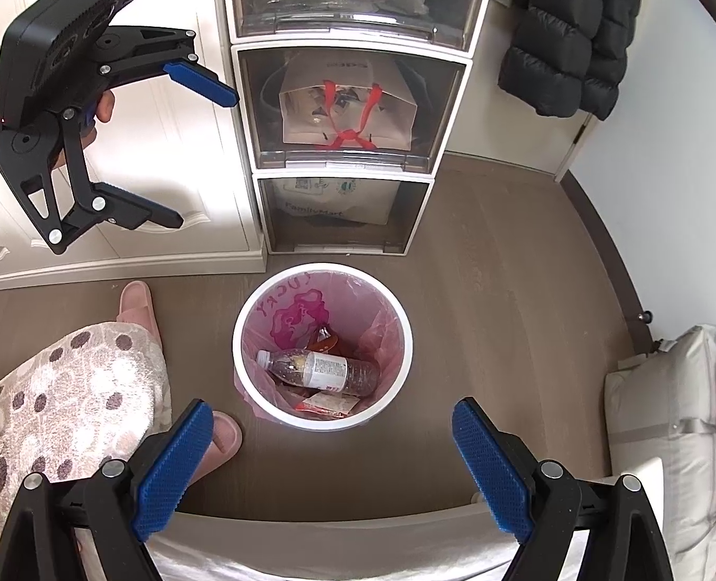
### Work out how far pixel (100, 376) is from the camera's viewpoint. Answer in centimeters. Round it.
Estimated at 23 centimeters.

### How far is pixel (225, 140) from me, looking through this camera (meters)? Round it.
Estimated at 0.48 meters.

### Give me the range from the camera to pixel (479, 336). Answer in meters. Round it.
That's 0.80 meters.

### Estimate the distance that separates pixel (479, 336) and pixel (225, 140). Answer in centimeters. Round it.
74 centimeters

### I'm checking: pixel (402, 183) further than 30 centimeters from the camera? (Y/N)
Y

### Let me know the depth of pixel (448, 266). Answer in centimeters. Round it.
It's about 91 centimeters away.

